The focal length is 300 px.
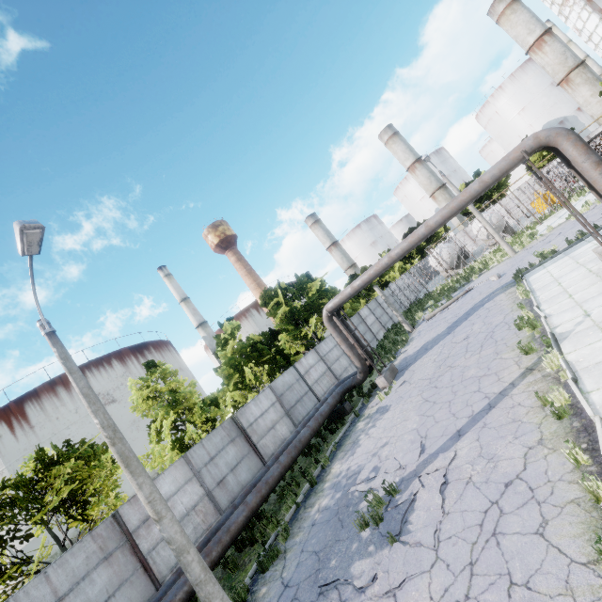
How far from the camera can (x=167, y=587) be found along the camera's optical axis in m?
8.62

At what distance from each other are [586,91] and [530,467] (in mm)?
100586

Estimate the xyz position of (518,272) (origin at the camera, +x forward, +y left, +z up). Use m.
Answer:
(17.17, -12.42, 1.64)

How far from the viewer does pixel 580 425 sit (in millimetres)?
5676

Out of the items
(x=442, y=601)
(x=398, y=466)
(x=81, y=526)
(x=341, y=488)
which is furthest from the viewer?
(x=81, y=526)

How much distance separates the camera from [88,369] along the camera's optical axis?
221 ft

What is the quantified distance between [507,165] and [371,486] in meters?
11.7

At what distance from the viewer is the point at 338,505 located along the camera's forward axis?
8680 millimetres

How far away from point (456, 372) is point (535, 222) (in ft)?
87.2

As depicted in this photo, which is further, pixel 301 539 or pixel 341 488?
pixel 341 488

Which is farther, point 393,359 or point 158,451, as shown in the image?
point 393,359

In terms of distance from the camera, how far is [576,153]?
988 centimetres

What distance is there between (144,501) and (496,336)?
12958mm

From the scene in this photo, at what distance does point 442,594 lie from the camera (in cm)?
465

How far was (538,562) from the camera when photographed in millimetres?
4168

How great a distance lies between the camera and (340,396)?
16.3 metres

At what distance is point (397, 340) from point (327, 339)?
538 cm

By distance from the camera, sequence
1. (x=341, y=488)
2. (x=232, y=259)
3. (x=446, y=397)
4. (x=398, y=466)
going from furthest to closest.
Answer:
(x=232, y=259) > (x=446, y=397) > (x=341, y=488) > (x=398, y=466)

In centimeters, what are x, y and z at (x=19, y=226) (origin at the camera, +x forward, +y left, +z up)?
(656, 614, 163)

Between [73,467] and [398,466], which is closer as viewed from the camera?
[398,466]

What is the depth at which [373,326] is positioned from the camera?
30000 mm

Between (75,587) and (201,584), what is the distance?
5159 mm

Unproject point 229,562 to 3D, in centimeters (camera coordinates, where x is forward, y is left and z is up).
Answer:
(1036, 248, -898)
